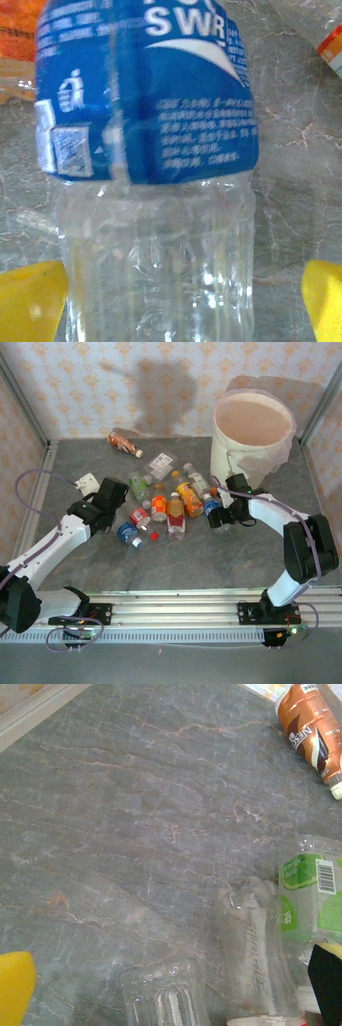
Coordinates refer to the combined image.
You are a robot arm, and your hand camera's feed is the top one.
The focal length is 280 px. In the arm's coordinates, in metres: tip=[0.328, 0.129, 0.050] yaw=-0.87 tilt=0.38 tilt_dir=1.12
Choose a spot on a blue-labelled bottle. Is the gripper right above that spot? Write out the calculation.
Blue-labelled bottle: at (152, 143)
Where the gripper would land: (196, 238)
Offset right in the image ≈ -0.003 m
Offset up in the image ≈ 0.044 m
Image right, in the arm's axes = (cos(yaw), sin(yaw)) = (cos(-0.87), sin(-0.87)) = (0.645, -0.764)
Image up, in the arm's axes = (-sin(yaw), cos(yaw)) = (0.764, 0.645)
Move = offset right · image right + offset up · image up = -0.003 · (0.645, -0.764) + 0.044 · (0.764, 0.645) = (0.032, 0.031) m
New position = tip + move = (0.328, 0.129) + (0.032, 0.031) = (0.360, 0.160) m
Length of the move = √(0.032² + 0.031²) = 0.045 m
Lined up (within 0.02 m)? 0.045 ≥ 0.02, so no
